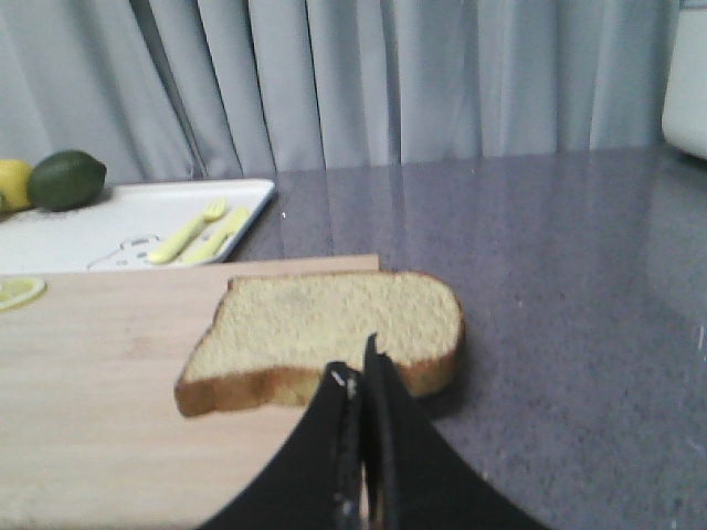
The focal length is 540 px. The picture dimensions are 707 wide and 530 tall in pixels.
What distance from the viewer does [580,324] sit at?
337 millimetres

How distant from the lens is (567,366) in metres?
0.298

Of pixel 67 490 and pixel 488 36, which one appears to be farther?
pixel 488 36

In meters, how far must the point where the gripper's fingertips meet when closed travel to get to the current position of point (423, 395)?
0.178

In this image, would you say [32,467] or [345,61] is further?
[345,61]

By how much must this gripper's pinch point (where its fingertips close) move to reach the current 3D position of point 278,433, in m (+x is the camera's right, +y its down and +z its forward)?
(-0.035, 0.050, 0.129)

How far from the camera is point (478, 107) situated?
0.736 meters

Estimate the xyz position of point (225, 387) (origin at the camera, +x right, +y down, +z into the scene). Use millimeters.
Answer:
(-59, 64, 258)

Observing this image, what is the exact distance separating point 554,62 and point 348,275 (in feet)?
1.643

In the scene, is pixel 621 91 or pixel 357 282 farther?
pixel 621 91

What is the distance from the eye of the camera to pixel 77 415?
0.879 feet

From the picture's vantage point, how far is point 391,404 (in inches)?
3.60

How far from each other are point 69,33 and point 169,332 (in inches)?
22.19

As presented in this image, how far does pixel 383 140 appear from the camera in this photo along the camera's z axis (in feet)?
2.496

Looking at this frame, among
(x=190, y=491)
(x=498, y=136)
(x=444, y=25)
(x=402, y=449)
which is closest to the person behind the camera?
(x=402, y=449)

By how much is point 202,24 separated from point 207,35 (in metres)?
0.017

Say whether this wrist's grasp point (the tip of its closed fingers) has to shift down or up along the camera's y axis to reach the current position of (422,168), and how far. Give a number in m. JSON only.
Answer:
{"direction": "up", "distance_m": 0.145}

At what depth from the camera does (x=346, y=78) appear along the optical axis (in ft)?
2.412

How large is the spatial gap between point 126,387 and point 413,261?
243mm

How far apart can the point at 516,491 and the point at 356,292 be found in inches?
5.53

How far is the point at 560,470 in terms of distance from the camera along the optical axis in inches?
9.10

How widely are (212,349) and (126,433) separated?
54mm

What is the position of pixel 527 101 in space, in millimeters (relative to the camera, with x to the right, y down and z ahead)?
(232, -198, 716)

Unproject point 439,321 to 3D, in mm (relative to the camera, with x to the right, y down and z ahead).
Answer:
(47, 37, 286)

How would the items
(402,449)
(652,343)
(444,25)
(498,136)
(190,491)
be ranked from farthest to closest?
1. (498,136)
2. (444,25)
3. (652,343)
4. (190,491)
5. (402,449)

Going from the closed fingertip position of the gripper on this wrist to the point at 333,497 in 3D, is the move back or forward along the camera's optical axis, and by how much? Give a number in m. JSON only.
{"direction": "back", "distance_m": 0.050}

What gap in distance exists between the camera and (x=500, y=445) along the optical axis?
247mm
